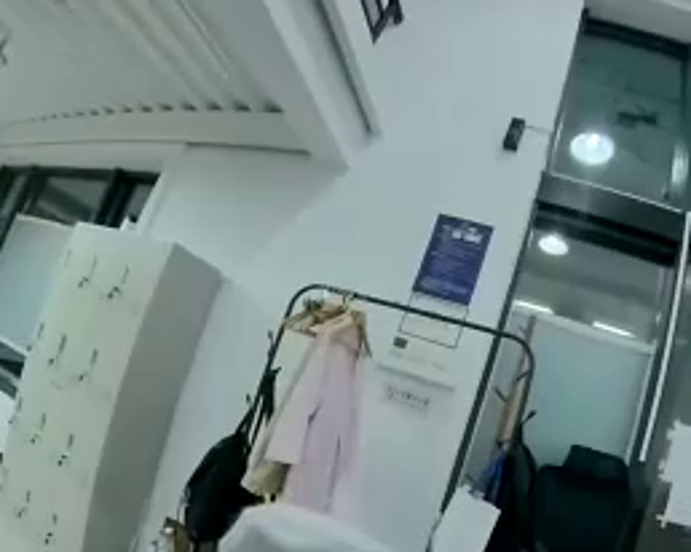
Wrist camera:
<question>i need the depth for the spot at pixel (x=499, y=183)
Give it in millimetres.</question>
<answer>2110 mm</answer>
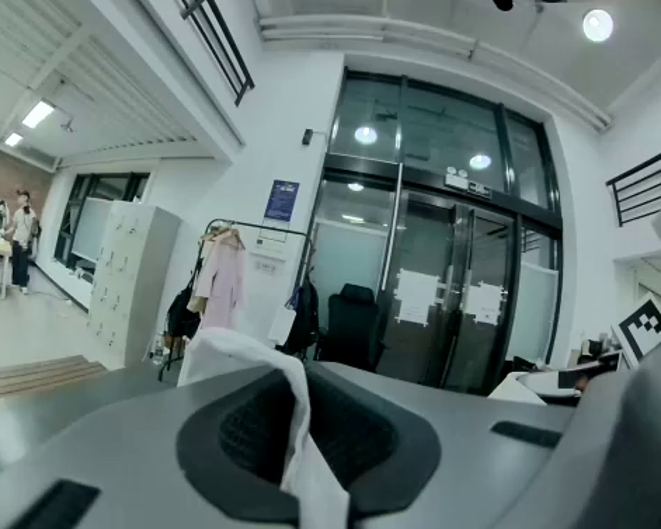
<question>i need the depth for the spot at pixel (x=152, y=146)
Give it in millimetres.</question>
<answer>2258 mm</answer>
